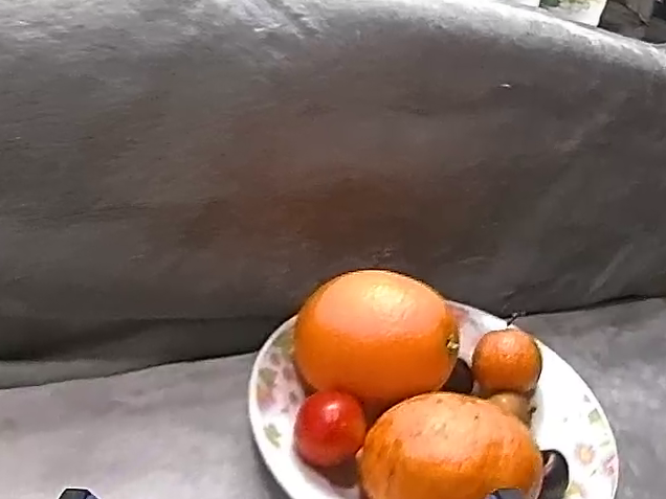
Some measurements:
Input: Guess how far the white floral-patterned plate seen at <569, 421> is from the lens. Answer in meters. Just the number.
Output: 0.31
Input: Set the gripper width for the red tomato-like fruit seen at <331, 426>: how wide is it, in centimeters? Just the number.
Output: 3
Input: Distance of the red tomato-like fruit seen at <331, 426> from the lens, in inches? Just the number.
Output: 10
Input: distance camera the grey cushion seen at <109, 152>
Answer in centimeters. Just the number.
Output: 24
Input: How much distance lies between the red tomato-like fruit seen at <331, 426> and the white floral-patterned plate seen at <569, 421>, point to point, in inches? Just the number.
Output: 5
